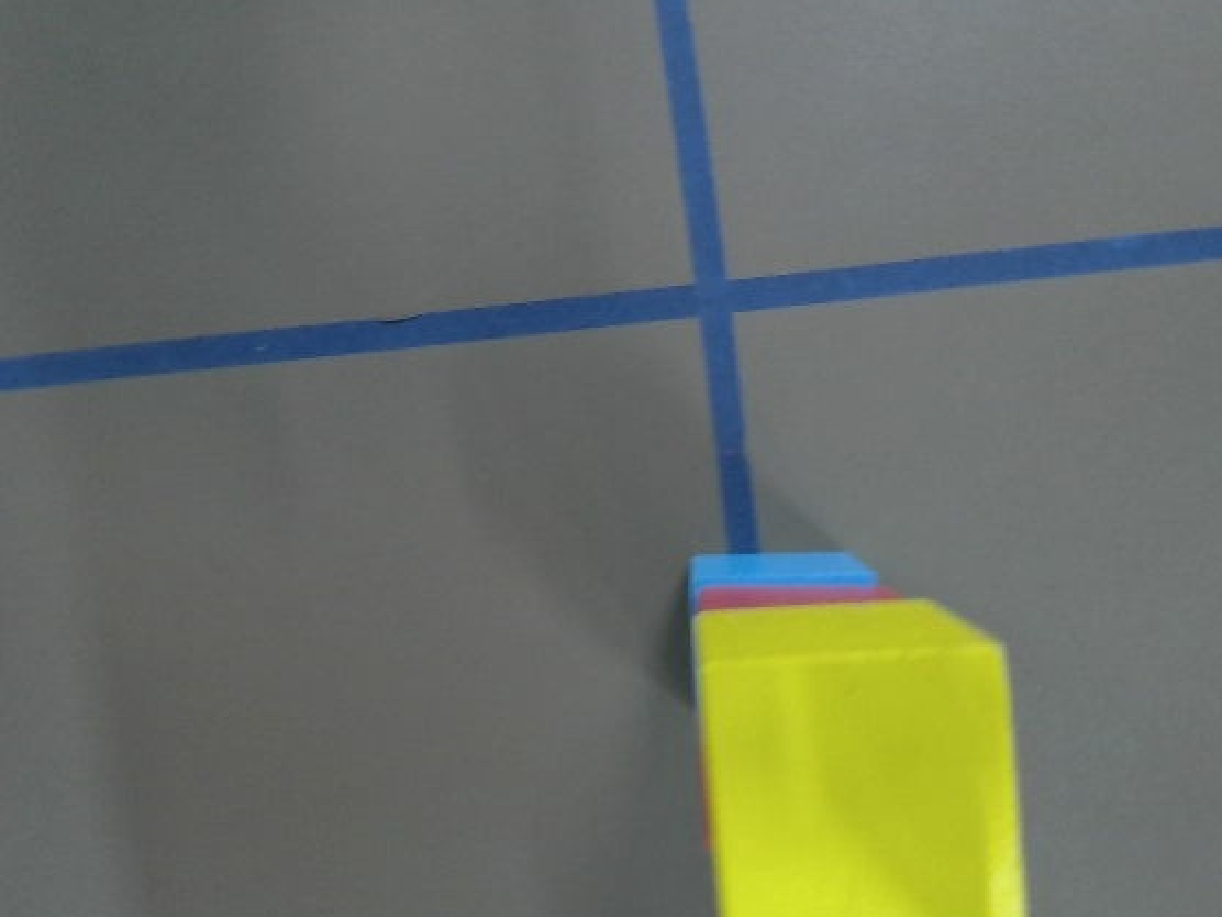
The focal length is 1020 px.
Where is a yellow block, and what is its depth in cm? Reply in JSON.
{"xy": [858, 717], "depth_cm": 17.0}
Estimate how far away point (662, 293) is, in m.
0.310
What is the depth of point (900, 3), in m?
0.306
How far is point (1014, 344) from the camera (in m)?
0.311
